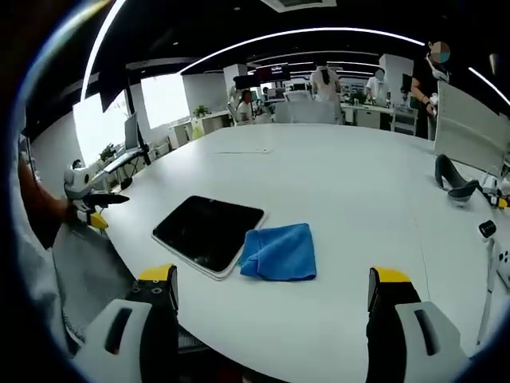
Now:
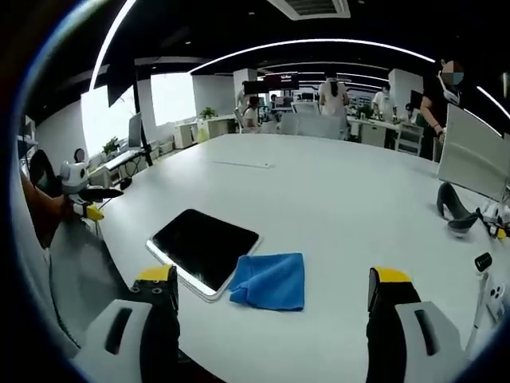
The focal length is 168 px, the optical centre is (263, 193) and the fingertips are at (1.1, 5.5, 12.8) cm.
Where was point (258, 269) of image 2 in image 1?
[266, 242]
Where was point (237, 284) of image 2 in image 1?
[247, 257]
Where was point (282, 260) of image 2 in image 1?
[290, 231]
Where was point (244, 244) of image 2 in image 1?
[250, 221]
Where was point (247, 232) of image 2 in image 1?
[252, 210]
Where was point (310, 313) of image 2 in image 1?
[321, 284]
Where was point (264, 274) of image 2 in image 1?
[273, 244]
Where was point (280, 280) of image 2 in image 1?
[289, 250]
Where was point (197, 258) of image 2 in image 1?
[204, 241]
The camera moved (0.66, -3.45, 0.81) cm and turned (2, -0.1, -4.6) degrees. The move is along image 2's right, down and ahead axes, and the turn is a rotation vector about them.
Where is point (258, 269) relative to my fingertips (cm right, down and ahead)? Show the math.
Same point in image 1: (266, 242)
Lens distortion: too large to triangulate
Depth by eye: about 25.3 cm
Right of the camera: about -0.9 cm
Down from the camera: about 12.4 cm
Offset = (right, down, depth) - fingertips = (-0.9, 12.4, 25.3) - (1.1, 5.5, 12.8) = (-2.0, 6.9, 12.5) cm
Is that point where the fingertips would close? no
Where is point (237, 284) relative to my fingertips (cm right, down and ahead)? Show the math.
Same point in image 1: (247, 257)
Lens distortion: too large to triangulate
Depth by eye: about 22.9 cm
Right of the camera: about -4.0 cm
Down from the camera: about 13.9 cm
Offset = (right, down, depth) - fingertips = (-4.0, 13.9, 22.9) - (1.1, 5.5, 12.8) = (-5.1, 8.4, 10.1) cm
Is that point where the fingertips would close? no
